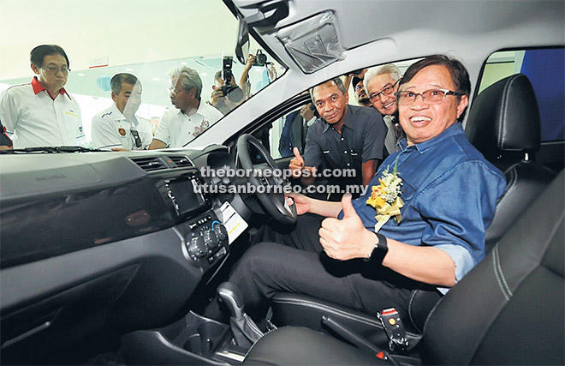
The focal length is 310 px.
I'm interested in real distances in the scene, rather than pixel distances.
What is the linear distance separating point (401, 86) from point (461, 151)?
40 cm

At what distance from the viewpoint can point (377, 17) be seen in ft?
5.11

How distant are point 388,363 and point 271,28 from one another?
4.70 feet

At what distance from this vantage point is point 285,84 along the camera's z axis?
6.60ft

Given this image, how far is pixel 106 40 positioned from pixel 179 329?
615cm

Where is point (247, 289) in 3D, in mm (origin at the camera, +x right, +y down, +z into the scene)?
(-152, 467, 1365)

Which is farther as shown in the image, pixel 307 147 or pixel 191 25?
pixel 191 25

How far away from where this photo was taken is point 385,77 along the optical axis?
2217 millimetres

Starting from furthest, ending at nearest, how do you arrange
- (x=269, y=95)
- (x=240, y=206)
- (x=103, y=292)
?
(x=269, y=95)
(x=240, y=206)
(x=103, y=292)

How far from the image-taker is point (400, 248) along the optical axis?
96 centimetres

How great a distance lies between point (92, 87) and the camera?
2.98 meters

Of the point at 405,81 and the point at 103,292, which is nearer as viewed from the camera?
the point at 103,292

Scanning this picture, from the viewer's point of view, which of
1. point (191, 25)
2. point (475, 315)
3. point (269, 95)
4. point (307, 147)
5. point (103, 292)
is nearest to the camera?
point (475, 315)

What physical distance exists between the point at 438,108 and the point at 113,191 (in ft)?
3.94

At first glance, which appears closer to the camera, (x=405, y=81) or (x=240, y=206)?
(x=405, y=81)

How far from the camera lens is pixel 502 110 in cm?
115

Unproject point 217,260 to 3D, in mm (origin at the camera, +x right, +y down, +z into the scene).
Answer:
(-270, 322, 1296)

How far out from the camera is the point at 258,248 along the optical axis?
1431 millimetres

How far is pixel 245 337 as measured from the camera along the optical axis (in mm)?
1342

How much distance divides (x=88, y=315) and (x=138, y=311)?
19cm

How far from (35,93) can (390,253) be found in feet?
8.96

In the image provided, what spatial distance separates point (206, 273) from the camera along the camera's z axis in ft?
4.01

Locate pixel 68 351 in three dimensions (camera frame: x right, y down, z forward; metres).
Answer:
(-0.85, 0.67, 1.24)
